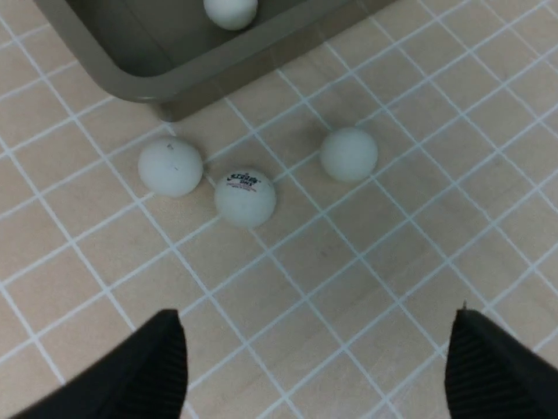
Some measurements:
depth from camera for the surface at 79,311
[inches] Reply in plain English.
Looking through the camera, the surface at 79,311 is about 13.0 inches away.
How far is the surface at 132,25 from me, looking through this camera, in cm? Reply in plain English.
The surface at 132,25 is at a depth of 41.5 centimetres.
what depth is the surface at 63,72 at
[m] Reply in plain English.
From where the picture was taken, the surface at 63,72 is about 0.394 metres away.
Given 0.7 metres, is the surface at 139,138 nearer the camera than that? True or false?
True
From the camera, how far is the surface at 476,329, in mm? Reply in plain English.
The range from the camera to the surface at 476,329 is 103 millimetres.
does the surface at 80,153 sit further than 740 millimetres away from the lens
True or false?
False
